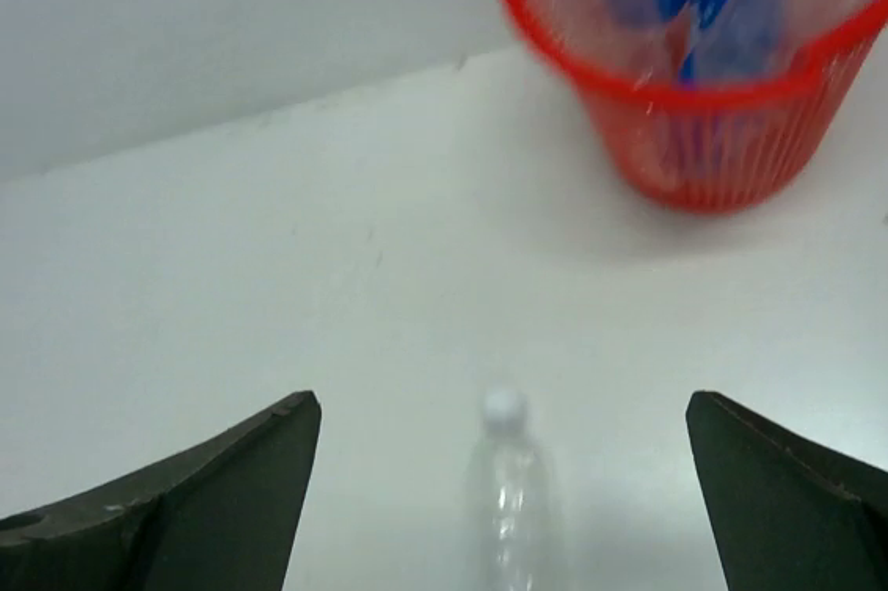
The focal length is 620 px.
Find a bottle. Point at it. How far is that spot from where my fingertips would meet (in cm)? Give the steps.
Where the fingertips would meet: at (501, 405), depth ≈ 14.9 cm
Bottle: at (521, 590), depth ≈ 45.2 cm
Forward = object depth - fingertip depth = 45.2 - 14.9 = 30.3 cm
Right of the fingertips ≈ 1.1 cm
Down from the fingertips ≈ 18.4 cm
Distance = √(forward² + right² + down²) = √(30.3² + 1.1² + 18.4²) = 35.5 cm
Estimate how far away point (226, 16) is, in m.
0.56
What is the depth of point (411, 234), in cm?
57.9
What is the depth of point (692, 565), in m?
0.42
